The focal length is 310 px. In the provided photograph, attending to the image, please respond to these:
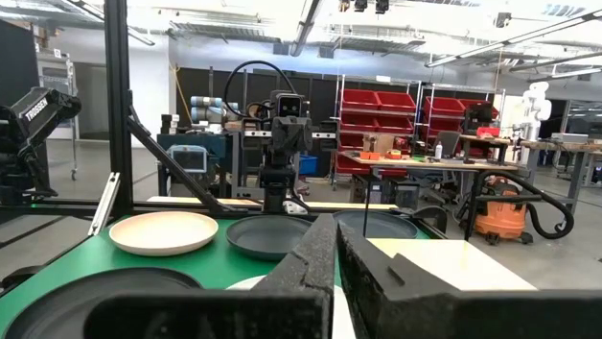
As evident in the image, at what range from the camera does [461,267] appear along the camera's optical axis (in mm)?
467

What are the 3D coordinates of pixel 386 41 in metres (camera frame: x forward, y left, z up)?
(4.941, -1.366, 2.032)

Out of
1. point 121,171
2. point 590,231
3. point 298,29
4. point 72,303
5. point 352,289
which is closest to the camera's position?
point 352,289

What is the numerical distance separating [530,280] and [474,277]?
92.76 inches

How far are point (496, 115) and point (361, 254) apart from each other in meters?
4.31

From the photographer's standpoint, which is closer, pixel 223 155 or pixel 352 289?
pixel 352 289

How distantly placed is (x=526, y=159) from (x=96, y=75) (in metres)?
5.81

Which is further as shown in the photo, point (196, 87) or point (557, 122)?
point (557, 122)

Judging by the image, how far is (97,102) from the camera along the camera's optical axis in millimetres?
4651

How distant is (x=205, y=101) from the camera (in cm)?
256.8

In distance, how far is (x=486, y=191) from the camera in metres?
2.98

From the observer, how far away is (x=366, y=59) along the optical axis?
5170 millimetres

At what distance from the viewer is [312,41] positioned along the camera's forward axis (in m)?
4.93

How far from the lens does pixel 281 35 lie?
489.4 centimetres

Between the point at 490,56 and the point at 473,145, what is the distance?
2.46 meters

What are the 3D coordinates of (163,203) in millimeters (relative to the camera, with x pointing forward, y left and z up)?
(767, 342, -83)

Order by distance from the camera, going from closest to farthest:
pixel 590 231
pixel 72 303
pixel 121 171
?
pixel 72 303
pixel 121 171
pixel 590 231

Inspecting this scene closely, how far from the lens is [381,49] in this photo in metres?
5.01

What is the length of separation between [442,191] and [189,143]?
9.778ft

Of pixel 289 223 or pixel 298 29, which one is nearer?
pixel 289 223

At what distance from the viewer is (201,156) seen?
2.56 m

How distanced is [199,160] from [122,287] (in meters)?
2.25

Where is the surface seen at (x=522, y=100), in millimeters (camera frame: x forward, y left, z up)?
(3092, -2225, 692)
